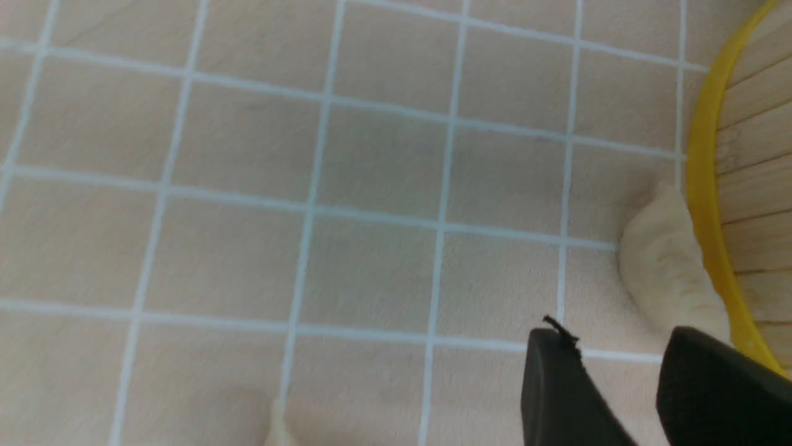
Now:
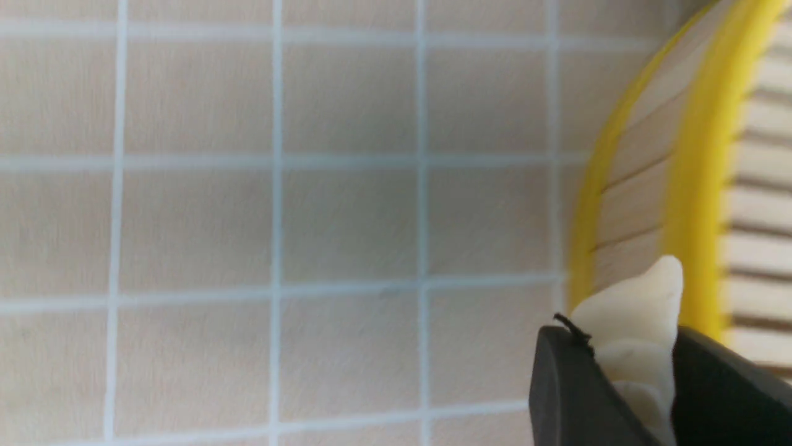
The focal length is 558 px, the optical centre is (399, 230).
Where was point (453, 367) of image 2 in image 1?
[584, 209]
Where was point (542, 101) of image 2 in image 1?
[685, 9]
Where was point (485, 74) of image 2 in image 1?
out of view
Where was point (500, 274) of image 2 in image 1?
[632, 143]
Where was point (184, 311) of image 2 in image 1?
[382, 119]
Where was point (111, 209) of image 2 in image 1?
[337, 26]
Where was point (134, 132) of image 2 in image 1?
out of view
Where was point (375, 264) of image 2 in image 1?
[534, 114]
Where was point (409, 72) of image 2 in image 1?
out of view
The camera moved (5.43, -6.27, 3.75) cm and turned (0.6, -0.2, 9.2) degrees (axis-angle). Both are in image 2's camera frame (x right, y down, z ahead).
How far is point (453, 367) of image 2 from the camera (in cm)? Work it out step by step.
Same point in image 1: (584, 209)
Lens distortion: small
Without the rotation = (584, 209) rotated by (-0.6, 0.2, -9.2) degrees = (581, 185)
Parallax in y = 185 − 367 = -182 px
Pixels from centre = 185 − 230 = -45 px
Depth = (focal length × move down − pixels from centre × move ahead) ÷ parallax = (558 × (-6.27) − (-45) × 3.75) ÷ (-182) = (-3498.66 − (-168.75)) ÷ (-182) = -3329.91 ÷ (-182) = 18.3 cm
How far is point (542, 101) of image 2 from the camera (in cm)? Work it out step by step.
Same point in image 1: (685, 9)
Lens distortion: small
Without the rotation = (685, 9) rotated by (-0.6, 0.2, -9.2) degrees = (648, -27)
Parallax in y = -27 − 101 = -128 px
Pixels from centre = -27 − 230 = -257 px
Depth = (focal length × move down − pixels from centre × move ahead) ÷ parallax = (558 × (-6.27) − (-257) × 3.75) ÷ (-128) = (-3498.66 − (-963.75)) ÷ (-128) = -2534.91 ÷ (-128) = 19.8 cm
